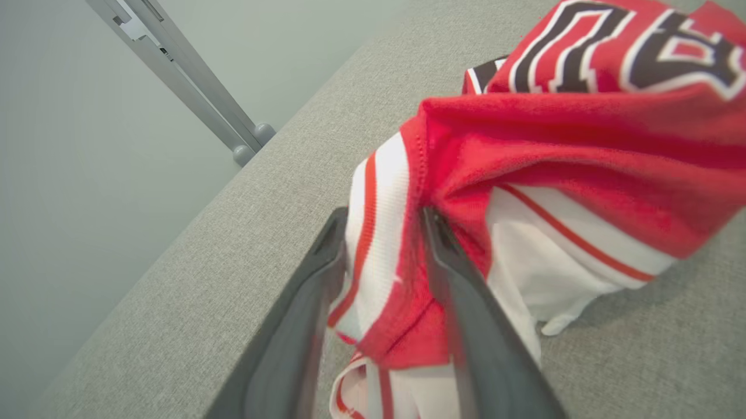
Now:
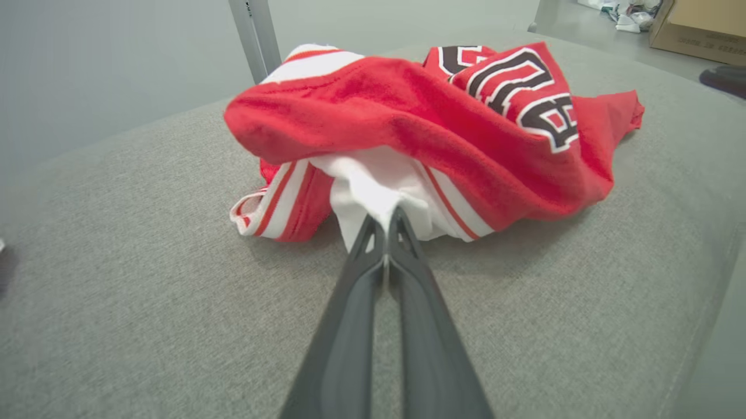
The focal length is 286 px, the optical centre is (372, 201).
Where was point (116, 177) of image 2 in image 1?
[154, 395]
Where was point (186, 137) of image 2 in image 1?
[205, 293]
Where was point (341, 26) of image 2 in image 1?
[286, 38]
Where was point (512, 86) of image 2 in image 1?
moved
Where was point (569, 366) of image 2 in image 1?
out of view
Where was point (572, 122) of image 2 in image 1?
moved
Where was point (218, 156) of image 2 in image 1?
[261, 314]
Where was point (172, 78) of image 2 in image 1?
[141, 182]
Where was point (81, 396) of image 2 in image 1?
out of view
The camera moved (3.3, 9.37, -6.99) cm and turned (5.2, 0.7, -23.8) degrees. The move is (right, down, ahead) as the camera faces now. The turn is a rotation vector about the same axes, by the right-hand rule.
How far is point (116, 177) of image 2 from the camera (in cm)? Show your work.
Same point in image 1: (154, 395)
Lens distortion: too large to triangulate
Depth by eye: about 23.5 cm
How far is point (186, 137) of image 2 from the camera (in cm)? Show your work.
Same point in image 1: (205, 293)
Lens distortion: small
With the camera's turn undone = (205, 293) rotated by (-5.2, -0.7, 23.8) degrees = (167, 243)
Disparity in y = 243 - 137 = 106 px
Pixels from centre = 243 - 201 = 42 px
Depth = (focal length * move down - pixels from centre * move ahead) / disparity = (286 * 9.37 - 42 * (-6.99)) / 106 = (2679.82 - (-293.58)) / 106 = 2973.4 / 106 = 28.1 cm
